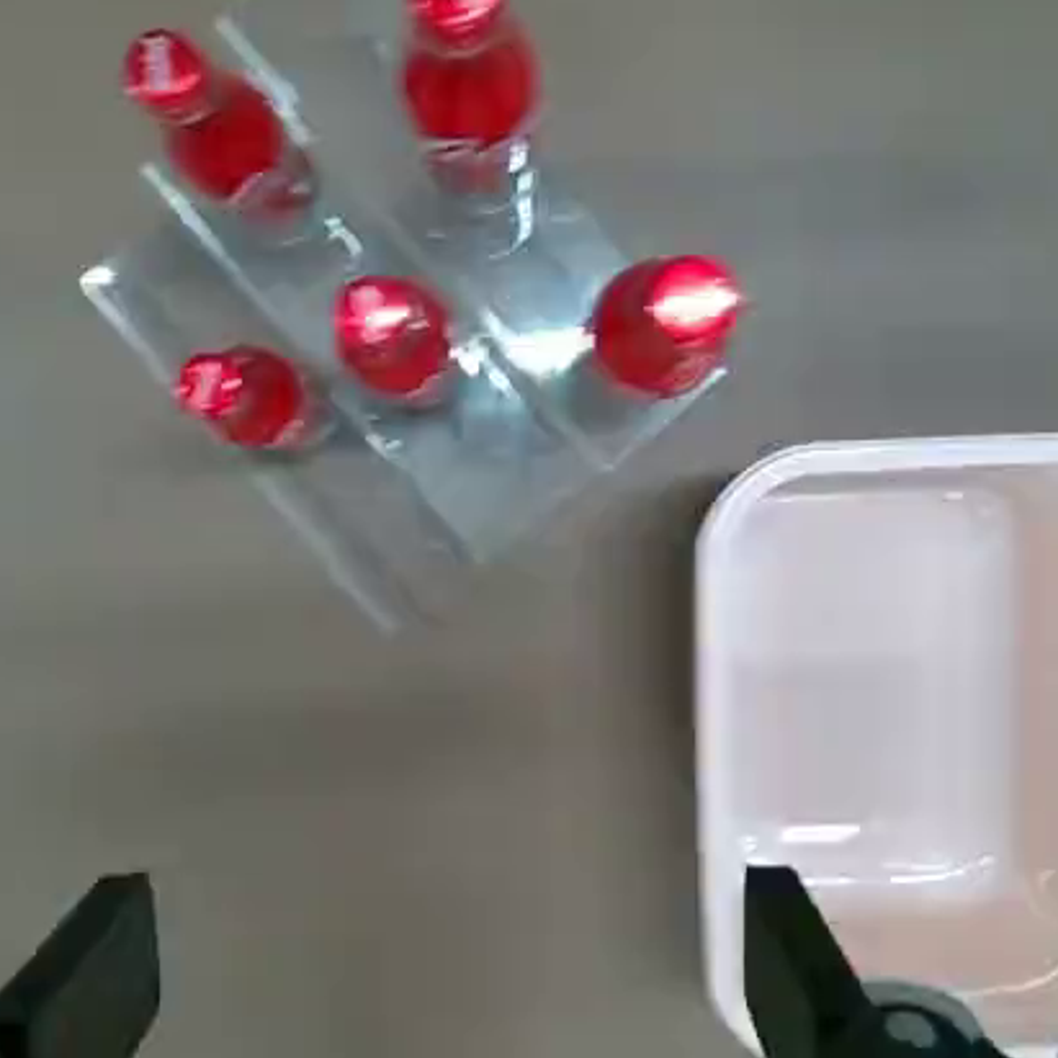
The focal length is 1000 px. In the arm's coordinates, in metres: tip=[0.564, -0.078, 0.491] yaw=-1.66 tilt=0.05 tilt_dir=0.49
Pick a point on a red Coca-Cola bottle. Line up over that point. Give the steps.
Red Coca-Cola bottle: pixel (472, 70)
Where the gripper would land: (525, 558)
Gap right in the picture ~ -0.010 m
Gap up in the picture ~ 0.195 m
Picture right, in the arm's axes = (cos(yaw), sin(yaw)) = (cos(-1.66), sin(-1.66)) = (-0.089, -0.996)
Picture up, in the arm's axes = (-sin(yaw), cos(yaw)) = (0.996, -0.089)
Move = gap right * picture right + gap up * picture up = -0.010 * (-0.089, -0.996) + 0.195 * (0.996, -0.089) = (0.195, -0.007) m
New position = tip + move = (0.564, -0.078) + (0.195, -0.007) = (0.759, -0.085) m
Length of the move = sqrt(0.195**2 + (-0.007)**2) = 0.195 m
Lined up to begin with (within 0.02 m)? 0.195 >= 0.02, so no
